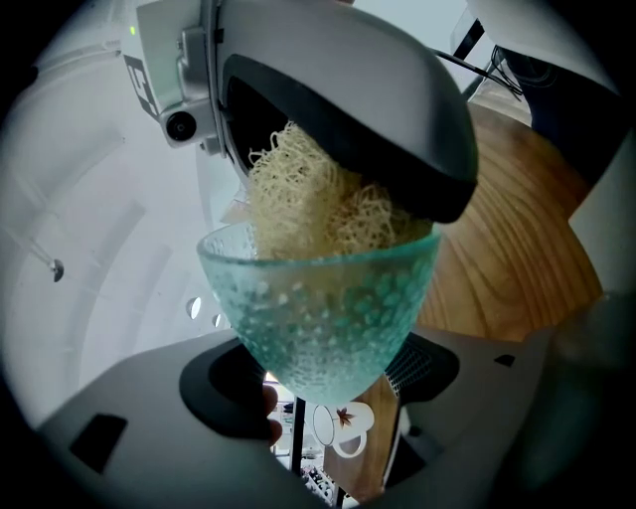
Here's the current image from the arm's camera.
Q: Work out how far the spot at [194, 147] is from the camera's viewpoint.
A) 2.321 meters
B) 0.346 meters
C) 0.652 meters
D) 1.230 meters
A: D
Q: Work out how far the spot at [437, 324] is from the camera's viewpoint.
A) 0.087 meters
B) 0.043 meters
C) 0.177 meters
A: C
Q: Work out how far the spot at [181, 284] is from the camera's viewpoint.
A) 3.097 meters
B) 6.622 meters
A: A
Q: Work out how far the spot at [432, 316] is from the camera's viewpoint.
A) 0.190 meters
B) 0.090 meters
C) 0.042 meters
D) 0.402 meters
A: A
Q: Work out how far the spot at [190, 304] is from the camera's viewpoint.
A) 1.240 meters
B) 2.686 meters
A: B
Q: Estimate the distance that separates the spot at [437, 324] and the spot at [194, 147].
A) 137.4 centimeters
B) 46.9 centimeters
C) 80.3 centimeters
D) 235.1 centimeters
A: D
